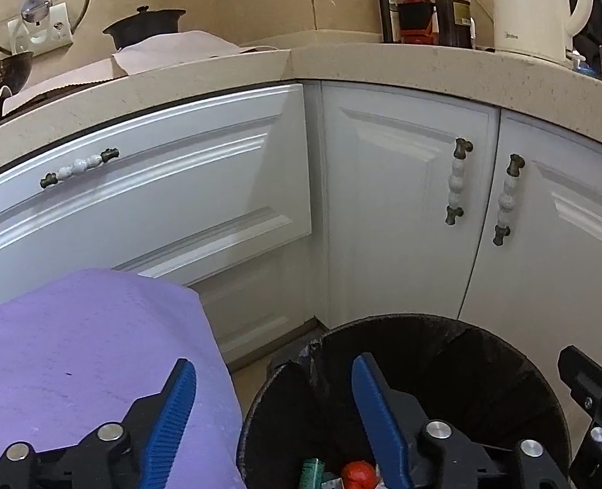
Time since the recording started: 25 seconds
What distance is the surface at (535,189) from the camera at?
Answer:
around 32.5 cm
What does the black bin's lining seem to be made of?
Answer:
It seems to be made of thin plastic.
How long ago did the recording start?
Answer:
The recording started 25 seconds ago.
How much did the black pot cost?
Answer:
Can't tell from the photo.
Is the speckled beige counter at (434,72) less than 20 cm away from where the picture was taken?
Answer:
no
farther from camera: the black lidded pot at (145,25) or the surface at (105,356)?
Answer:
the black lidded pot at (145,25)
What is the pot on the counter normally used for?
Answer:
It is normally used for cooking food.
